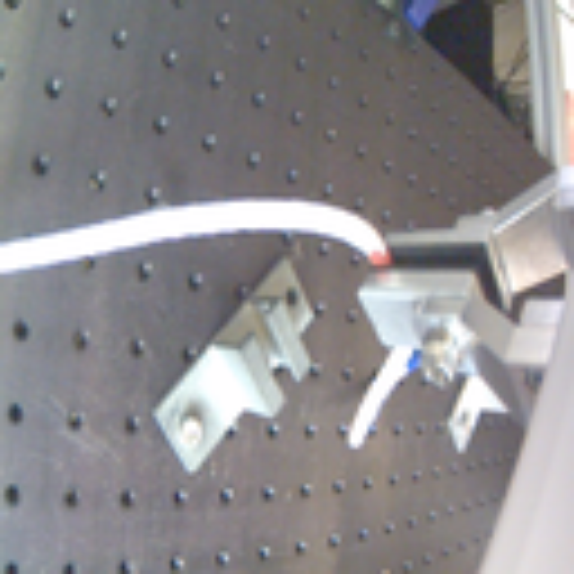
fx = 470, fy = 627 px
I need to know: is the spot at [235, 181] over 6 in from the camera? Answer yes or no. Yes.
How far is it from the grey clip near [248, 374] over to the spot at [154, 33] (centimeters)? 11.9 cm.
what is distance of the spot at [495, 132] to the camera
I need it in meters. 0.367 m.
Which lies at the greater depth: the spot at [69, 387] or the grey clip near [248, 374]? The grey clip near [248, 374].
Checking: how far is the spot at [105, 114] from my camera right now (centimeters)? 17.8 cm.
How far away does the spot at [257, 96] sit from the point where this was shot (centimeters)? 22.3 cm.
